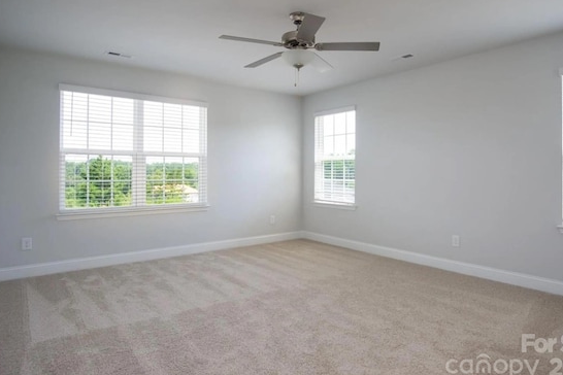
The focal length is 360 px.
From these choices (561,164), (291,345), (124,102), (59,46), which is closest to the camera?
(291,345)

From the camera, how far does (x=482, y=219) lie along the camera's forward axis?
160 inches

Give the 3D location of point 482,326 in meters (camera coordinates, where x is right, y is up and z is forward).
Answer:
(1.59, -1.10, 2.79)

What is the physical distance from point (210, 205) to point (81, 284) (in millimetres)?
2087

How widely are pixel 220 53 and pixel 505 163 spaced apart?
11.4 feet

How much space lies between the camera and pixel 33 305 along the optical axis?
11.1 feet

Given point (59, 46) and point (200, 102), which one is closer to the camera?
point (59, 46)

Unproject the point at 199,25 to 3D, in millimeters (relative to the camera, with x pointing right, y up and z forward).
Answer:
(-774, 1543, 3361)

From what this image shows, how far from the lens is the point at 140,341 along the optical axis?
8.73 ft

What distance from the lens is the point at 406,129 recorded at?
15.8 ft

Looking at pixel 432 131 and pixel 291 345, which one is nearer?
pixel 291 345

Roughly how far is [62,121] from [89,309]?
241cm

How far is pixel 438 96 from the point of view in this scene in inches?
174

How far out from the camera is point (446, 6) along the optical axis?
2.88m

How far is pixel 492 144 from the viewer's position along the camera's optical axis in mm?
3922

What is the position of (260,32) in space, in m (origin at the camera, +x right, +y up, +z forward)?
(-0.21, 1.54, 3.49)

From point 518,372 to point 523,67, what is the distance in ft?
9.93

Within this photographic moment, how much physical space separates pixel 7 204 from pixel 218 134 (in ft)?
9.00

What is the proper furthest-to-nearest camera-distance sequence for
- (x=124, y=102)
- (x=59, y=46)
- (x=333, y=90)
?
(x=333, y=90), (x=124, y=102), (x=59, y=46)

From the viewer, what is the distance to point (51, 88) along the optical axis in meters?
4.33

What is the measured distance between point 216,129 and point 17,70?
249 centimetres

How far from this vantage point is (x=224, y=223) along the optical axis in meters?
5.74

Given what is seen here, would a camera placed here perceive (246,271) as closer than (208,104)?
Yes
